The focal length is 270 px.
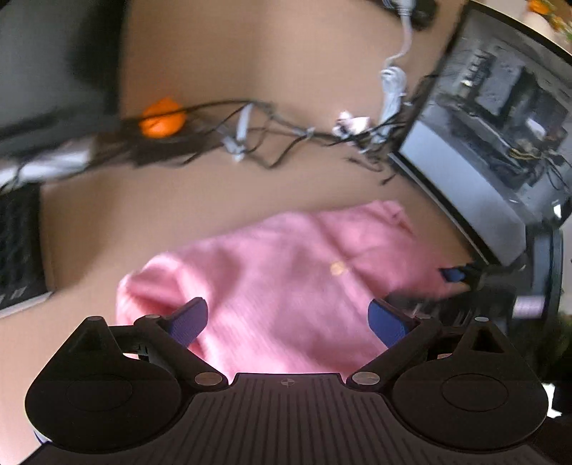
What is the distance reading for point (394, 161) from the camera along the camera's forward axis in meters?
0.518

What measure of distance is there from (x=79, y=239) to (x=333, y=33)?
0.455m

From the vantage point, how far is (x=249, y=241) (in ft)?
0.762

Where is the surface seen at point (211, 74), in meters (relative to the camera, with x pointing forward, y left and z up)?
(0.323, 0.110, 0.235)

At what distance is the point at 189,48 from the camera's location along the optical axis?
0.901 feet

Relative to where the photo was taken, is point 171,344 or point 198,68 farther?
point 198,68

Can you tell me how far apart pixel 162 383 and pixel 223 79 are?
1.299 ft

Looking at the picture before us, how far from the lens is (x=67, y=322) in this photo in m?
0.158

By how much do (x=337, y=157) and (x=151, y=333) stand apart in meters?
0.452

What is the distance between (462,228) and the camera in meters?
0.412

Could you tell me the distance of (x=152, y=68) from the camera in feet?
0.893

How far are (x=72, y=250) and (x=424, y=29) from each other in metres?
0.678

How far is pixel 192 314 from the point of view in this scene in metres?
0.114

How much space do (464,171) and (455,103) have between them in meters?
0.156

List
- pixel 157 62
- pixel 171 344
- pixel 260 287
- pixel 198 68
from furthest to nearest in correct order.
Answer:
pixel 198 68, pixel 157 62, pixel 260 287, pixel 171 344

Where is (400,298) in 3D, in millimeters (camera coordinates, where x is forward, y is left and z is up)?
(218, -100, -53)

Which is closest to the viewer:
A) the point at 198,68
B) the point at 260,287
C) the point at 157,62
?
the point at 260,287

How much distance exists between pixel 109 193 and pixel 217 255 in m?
0.174

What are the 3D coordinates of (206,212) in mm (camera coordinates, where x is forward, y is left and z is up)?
(289, 90, 29)

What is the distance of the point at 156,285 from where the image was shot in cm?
17.7

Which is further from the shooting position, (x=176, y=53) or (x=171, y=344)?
(x=176, y=53)

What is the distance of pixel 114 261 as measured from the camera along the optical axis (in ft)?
0.696
